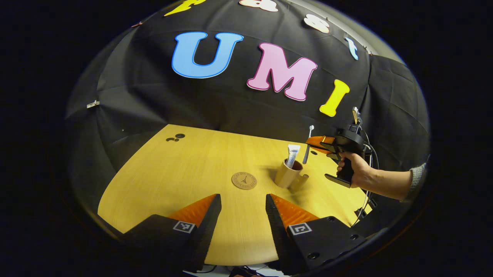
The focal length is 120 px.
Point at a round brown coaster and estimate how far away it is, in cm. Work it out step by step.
Pixel: (244, 180)
Endpoints: (231, 181), (257, 181)
Span in pixels = 257 - 231 = 26 px
Real span ≈ 9.3 cm
Depth = focal length × real span / span in pixels = 120 × 9.3 / 26 = 42.9 cm
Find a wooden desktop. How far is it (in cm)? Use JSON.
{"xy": [185, 173], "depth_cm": 37.8}
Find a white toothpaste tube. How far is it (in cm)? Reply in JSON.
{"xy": [292, 155], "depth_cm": 40.4}
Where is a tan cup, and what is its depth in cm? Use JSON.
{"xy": [288, 174], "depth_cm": 39.6}
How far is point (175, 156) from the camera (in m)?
0.438
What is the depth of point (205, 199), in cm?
12.5
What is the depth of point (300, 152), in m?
0.705
